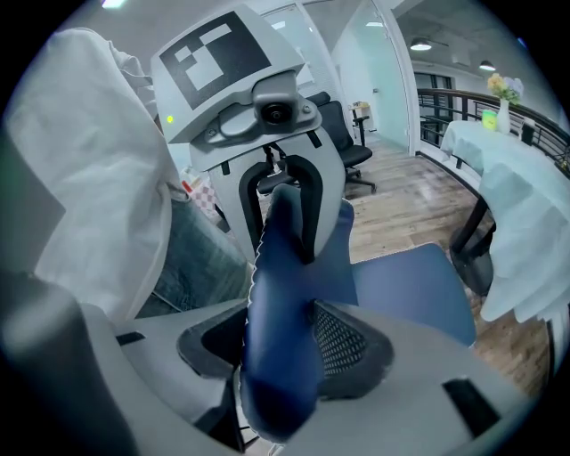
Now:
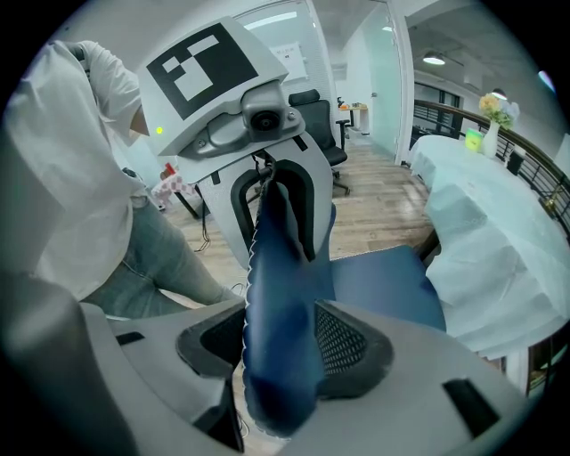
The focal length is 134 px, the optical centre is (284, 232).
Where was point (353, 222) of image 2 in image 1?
[389, 218]
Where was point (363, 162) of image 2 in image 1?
[379, 158]
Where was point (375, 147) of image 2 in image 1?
[385, 142]
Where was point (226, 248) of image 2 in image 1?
hidden
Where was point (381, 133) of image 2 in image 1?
[389, 127]
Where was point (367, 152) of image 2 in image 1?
[379, 148]
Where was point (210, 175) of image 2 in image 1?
moved
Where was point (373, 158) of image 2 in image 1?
[387, 152]
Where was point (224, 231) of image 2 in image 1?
moved
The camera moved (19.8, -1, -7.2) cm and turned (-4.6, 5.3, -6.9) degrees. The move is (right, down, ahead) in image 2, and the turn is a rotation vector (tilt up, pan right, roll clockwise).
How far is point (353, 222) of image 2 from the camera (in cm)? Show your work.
In image 1: (389, 218)
Lens distortion: too large to triangulate
Depth by eye ≈ 110.2 cm
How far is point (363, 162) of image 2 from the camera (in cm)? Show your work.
In image 1: (379, 158)
Lens distortion: too large to triangulate
Depth by eye ≈ 175.1 cm
